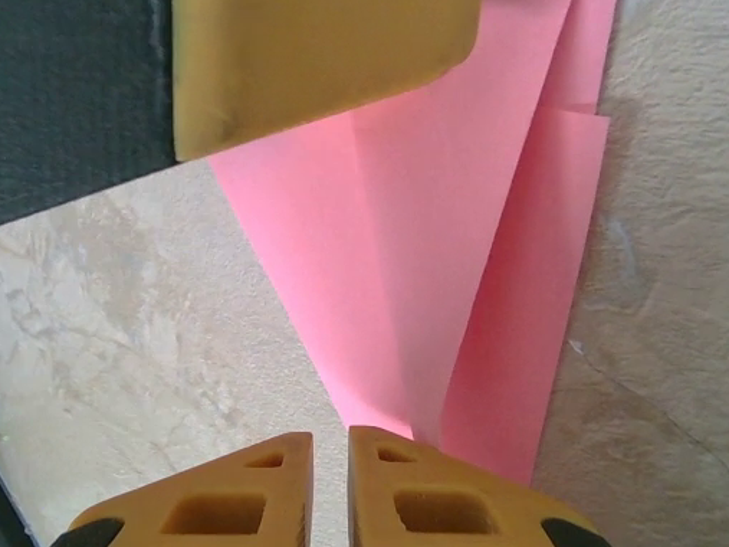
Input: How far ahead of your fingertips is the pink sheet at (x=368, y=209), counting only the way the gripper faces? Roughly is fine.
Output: 3 cm
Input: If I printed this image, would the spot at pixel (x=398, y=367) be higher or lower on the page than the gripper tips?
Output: higher
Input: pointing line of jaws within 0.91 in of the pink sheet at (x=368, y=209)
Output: no
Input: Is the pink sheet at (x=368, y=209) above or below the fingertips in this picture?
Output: above
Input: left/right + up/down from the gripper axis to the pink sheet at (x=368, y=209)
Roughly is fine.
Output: 1 cm to the right / 3 cm up
